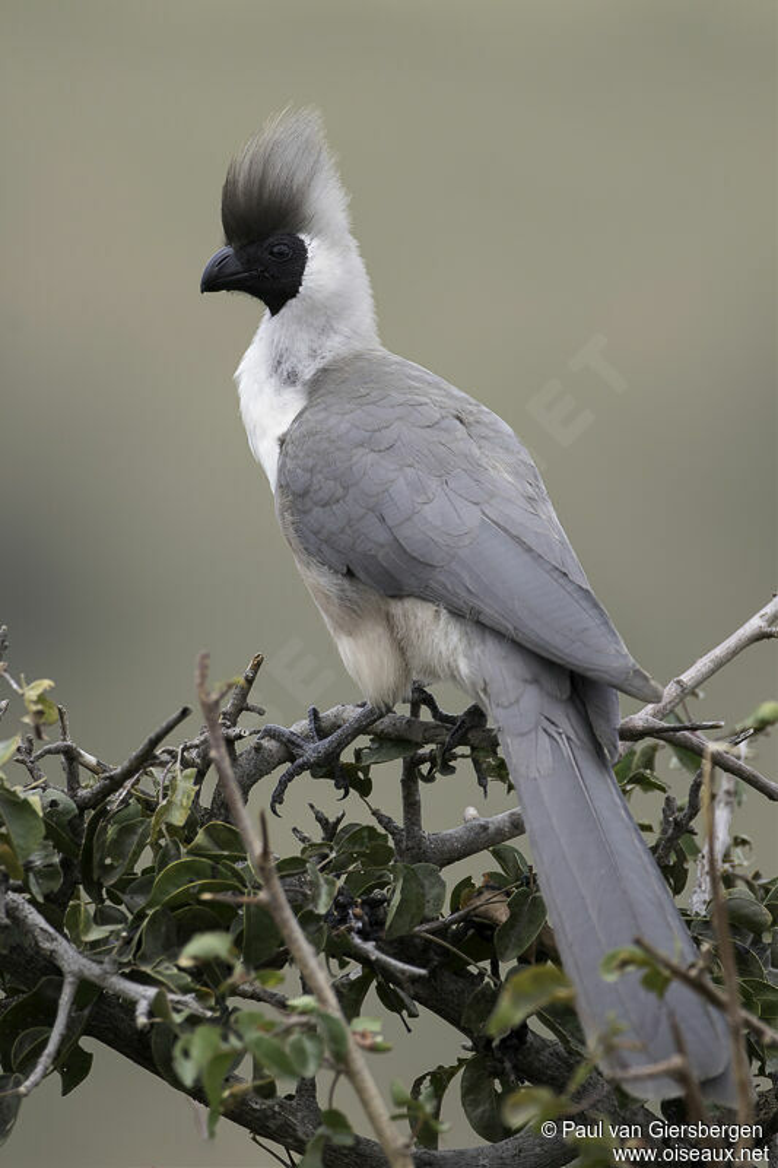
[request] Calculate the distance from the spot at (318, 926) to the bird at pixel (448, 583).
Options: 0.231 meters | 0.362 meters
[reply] 0.231 meters
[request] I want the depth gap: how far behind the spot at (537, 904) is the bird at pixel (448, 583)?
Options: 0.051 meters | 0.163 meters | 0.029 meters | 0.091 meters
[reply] 0.163 meters
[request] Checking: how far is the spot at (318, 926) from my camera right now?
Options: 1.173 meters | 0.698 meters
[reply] 0.698 meters
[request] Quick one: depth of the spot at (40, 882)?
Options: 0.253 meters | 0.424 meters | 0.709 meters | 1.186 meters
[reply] 0.709 meters
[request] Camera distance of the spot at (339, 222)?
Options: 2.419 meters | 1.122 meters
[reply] 1.122 meters
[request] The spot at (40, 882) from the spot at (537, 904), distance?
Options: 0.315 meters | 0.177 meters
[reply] 0.177 meters
